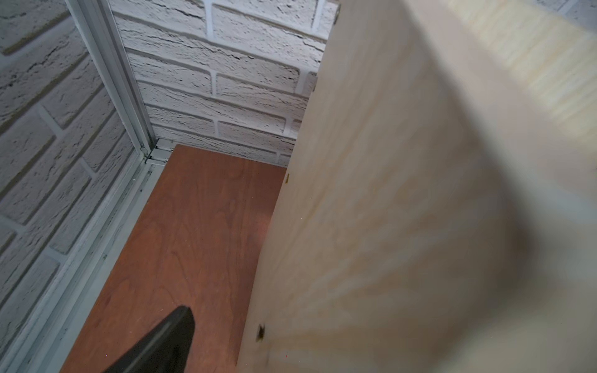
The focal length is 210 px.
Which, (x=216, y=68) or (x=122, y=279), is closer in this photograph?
(x=122, y=279)

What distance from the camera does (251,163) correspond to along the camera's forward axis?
0.47 m

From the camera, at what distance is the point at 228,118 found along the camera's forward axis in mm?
427

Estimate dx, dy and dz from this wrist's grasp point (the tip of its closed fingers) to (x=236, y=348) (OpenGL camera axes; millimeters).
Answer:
(-84, -162, -200)

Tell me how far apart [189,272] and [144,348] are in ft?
0.97

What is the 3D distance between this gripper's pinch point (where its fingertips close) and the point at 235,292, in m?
0.28

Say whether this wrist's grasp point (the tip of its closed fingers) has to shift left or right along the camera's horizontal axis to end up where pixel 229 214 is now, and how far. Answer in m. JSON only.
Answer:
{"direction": "left", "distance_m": 0.126}

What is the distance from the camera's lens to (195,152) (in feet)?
1.49

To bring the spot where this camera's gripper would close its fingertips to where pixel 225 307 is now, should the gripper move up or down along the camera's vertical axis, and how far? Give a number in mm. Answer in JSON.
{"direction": "down", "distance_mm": 119}

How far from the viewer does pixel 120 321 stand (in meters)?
0.28

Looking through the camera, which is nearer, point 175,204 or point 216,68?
point 216,68

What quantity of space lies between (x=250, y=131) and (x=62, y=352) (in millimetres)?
427

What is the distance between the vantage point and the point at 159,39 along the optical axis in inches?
12.81

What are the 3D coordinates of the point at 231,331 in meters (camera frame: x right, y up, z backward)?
(-0.093, -0.195, -0.305)

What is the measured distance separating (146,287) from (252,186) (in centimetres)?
23.4

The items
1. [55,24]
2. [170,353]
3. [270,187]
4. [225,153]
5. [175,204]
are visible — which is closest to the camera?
[170,353]

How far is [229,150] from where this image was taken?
49.0 centimetres

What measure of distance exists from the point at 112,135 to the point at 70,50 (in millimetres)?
137

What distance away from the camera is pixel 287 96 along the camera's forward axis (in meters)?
0.38

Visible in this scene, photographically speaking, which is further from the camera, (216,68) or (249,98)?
(249,98)

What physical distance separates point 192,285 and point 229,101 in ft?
1.01

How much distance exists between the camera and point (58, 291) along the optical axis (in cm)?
31.3

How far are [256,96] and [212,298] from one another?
1.082ft

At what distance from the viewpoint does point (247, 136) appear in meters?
0.46

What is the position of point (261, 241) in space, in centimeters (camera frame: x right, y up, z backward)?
(-6.2, -9.1, -38.6)

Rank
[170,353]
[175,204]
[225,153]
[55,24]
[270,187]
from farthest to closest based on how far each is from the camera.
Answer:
1. [225,153]
2. [270,187]
3. [175,204]
4. [55,24]
5. [170,353]

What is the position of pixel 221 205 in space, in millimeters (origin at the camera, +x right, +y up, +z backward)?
(-142, -30, -405)
